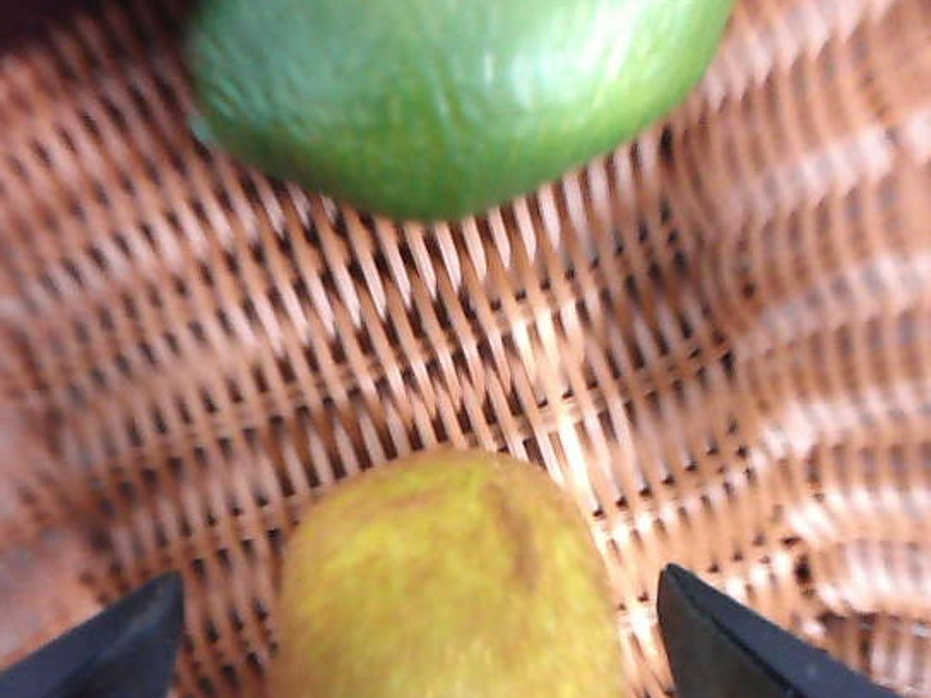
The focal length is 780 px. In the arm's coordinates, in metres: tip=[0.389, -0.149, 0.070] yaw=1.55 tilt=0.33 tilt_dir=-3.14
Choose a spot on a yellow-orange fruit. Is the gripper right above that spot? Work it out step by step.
Yellow-orange fruit: at (445, 635)
Where the gripper would land: (429, 591)
Error right in the picture ≈ 0.002 m
Error up in the picture ≈ -0.002 m
Picture right, in the arm's axes = (cos(yaw), sin(yaw)) = (cos(1.55), sin(1.55)) = (0.021, 1.000)
Picture up, in the arm's axes = (-sin(yaw), cos(yaw)) = (-1.000, 0.021)
Move = error right * picture right + error up * picture up = 0.002 * (0.021, 1.000) + (-0.002) * (-1.000, 0.021) = (0.002, 0.002) m
Target = tip + move = (0.389, -0.149) + (0.002, 0.002) = (0.391, -0.147) m
Length of the move = sqrt(0.002^2 + 0.002^2) = 0.003 m
Lined up (within 0.02 m)? 0.003 < 0.02, so yes
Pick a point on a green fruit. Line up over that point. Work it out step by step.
Green fruit: at (454, 88)
Where the gripper would land: (429, 591)
Error right in the picture ≈ 0.004 m
Error up in the picture ≈ 0.072 m
Picture right, in the arm's axes = (cos(yaw), sin(yaw)) = (cos(1.55), sin(1.55)) = (0.021, 1.000)
Picture up, in the arm's axes = (-sin(yaw), cos(yaw)) = (-1.000, 0.021)
Move = error right * picture right + error up * picture up = 0.004 * (0.021, 1.000) + 0.072 * (-1.000, 0.021) = (-0.072, 0.006) m
Target = tip + move = (0.389, -0.149) + (-0.072, 0.006) = (0.317, -0.143) m
Length of the move = sqrt((-0.072)^2 + 0.006^2) = 0.072 m
Lined up to begin with (within 0.02 m)? 0.072 >= 0.02, so no
